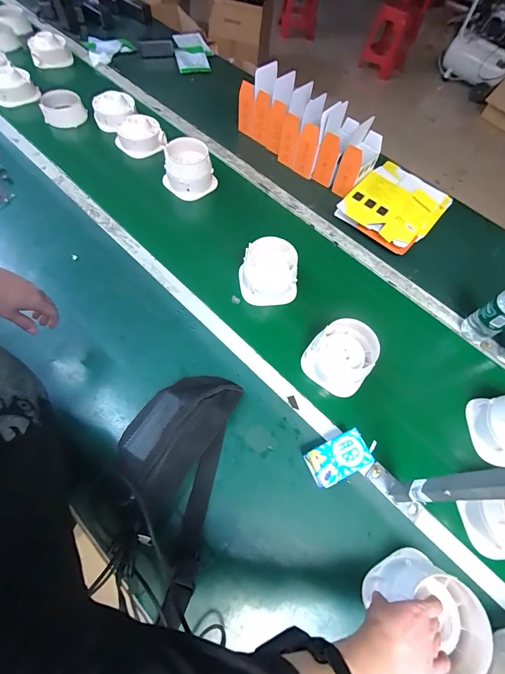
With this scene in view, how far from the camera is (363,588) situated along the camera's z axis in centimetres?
49.5

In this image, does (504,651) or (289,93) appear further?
(289,93)

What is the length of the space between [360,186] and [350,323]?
1.517 ft

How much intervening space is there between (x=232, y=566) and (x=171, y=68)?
1.564m

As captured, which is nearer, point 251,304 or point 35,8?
point 251,304

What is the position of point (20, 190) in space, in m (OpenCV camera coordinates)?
(-0.614, -0.388, 0.827)

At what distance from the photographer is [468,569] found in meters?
0.529

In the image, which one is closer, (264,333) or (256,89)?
(264,333)

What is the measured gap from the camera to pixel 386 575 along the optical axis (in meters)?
0.502

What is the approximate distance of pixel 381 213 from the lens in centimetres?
85.3

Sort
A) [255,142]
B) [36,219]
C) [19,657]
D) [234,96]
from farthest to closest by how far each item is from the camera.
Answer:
[234,96] → [255,142] → [36,219] → [19,657]

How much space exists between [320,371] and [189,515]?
0.365 meters

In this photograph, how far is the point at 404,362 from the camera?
735 millimetres

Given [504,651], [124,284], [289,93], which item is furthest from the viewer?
[289,93]

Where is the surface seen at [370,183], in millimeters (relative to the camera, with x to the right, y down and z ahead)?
(335, -433, 881)

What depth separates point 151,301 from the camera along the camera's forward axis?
712 millimetres

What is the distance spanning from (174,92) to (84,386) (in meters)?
1.110

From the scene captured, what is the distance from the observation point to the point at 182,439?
0.515 m

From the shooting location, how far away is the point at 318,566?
505 millimetres

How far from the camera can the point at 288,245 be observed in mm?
723

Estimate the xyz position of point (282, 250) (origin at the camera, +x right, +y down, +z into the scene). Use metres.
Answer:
(0.069, -0.201, 0.723)

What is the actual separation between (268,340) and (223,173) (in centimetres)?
55.1

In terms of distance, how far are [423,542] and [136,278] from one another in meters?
0.777
